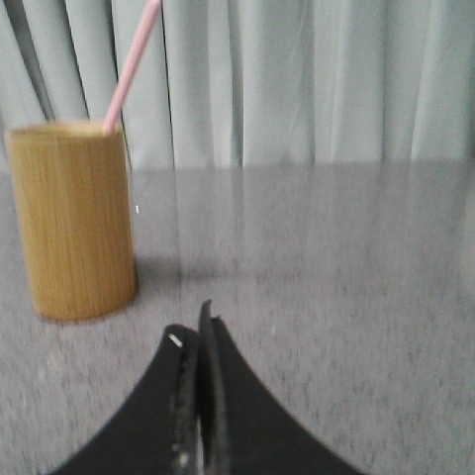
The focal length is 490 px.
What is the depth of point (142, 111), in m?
0.752
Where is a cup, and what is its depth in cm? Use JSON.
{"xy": [69, 182], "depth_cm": 32.3}
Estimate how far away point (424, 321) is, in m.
0.332
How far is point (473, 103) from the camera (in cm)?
70.5
